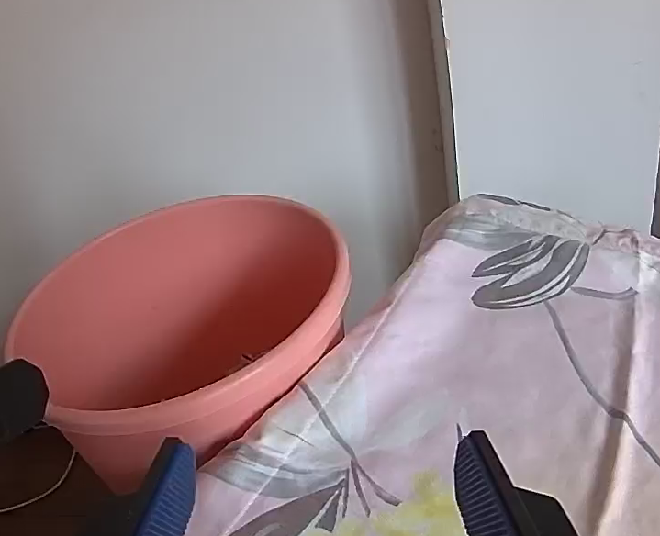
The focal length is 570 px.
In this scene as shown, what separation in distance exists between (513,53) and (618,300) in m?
0.365

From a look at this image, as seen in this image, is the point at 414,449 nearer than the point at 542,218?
Yes

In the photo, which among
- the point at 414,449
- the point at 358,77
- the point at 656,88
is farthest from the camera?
the point at 358,77

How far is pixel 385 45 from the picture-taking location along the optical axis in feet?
2.193

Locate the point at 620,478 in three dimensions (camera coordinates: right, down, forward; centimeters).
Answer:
(12.8, 9.0, 21.1)

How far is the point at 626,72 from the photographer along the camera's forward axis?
0.568m

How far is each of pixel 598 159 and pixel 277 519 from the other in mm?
588

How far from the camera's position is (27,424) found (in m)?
0.135

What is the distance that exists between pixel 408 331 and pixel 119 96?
56.5 cm

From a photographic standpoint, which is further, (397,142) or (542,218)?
(397,142)

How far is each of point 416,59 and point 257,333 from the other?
16.39 inches

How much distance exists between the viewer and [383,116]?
71.9 centimetres

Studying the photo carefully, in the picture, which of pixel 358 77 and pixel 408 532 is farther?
pixel 358 77

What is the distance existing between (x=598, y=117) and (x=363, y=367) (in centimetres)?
49.1

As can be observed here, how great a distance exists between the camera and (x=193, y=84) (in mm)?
689

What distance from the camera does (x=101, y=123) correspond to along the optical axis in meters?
0.711

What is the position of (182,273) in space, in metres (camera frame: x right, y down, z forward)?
(-0.118, 0.003, 0.444)

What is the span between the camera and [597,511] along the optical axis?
20.1 centimetres

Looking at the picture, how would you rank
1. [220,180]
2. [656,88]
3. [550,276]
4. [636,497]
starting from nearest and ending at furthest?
[636,497]
[550,276]
[656,88]
[220,180]

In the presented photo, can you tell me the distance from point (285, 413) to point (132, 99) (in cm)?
57.3

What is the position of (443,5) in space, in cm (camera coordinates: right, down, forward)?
(11.8, -27.5, 53.8)

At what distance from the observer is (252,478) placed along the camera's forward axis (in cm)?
23.8

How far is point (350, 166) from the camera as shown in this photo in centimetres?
75.7
